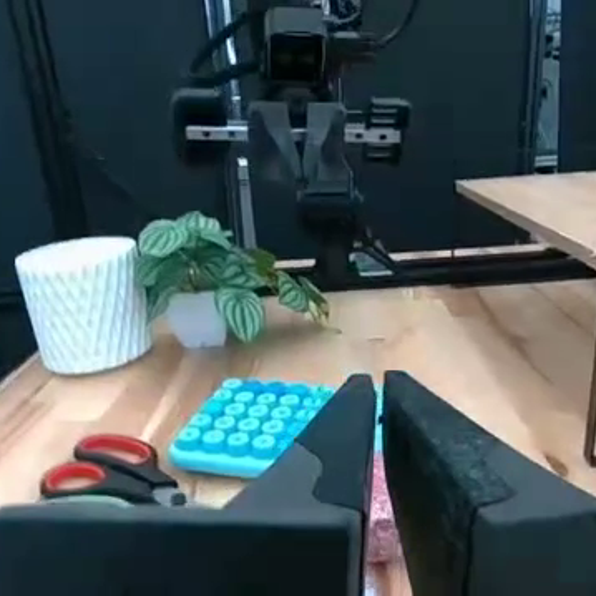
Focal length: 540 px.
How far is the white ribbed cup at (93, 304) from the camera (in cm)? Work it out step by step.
Actual span ~ 11.4 cm
Edges: (28, 315), (143, 296)
Span in pixels = sqrt((143 - 28)**2 + (315 - 296)**2) = 117 px
Depth = focal length * actual span / span in pixels = 540 * 11.4 / 117 = 52.6 cm
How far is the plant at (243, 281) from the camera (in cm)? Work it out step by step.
Actual span ~ 20.9 cm
Edges: (139, 260), (324, 298)
Span in pixels = sqrt((324 - 139)**2 + (298 - 260)**2) = 189 px
Depth = focal length * actual span / span in pixels = 540 * 20.9 / 189 = 59.7 cm
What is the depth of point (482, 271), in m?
0.765
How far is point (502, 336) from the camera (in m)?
0.587
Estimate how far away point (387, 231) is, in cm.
156.9
